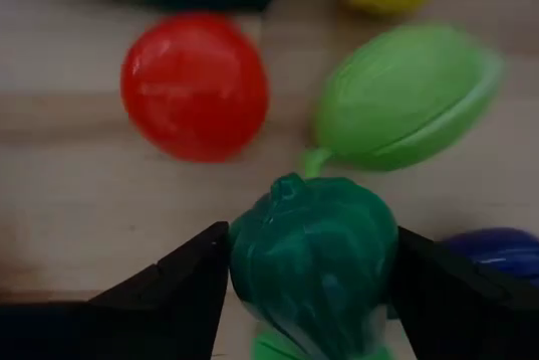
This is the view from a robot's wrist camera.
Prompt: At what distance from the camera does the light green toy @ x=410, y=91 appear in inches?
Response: 4.1

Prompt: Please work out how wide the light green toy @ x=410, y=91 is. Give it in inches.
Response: 2.3

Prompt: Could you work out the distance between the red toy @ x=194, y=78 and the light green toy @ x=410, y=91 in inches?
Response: 2.8

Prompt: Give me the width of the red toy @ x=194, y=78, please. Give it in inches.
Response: 1.9

